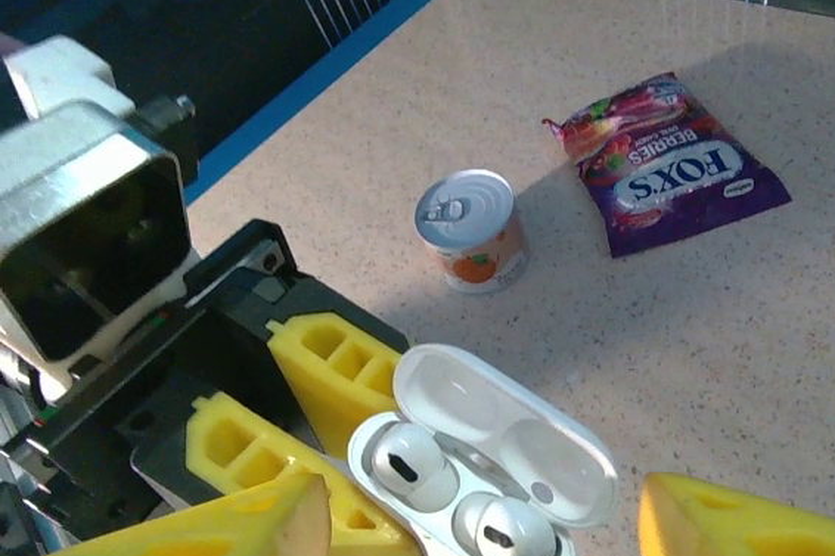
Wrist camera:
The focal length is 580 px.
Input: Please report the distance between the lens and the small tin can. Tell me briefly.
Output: Roughly 0.41 m.
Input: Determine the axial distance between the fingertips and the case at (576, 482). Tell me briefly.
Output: 0.03 m along the approach axis.
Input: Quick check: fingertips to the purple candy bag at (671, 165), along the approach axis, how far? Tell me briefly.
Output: Approximately 0.35 m.
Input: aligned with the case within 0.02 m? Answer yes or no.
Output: no
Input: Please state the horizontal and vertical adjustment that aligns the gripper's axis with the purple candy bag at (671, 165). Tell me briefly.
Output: It's 0.14 m to the right and 0.03 m down.
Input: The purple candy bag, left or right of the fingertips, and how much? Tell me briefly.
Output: Around 0.14 m to the right.
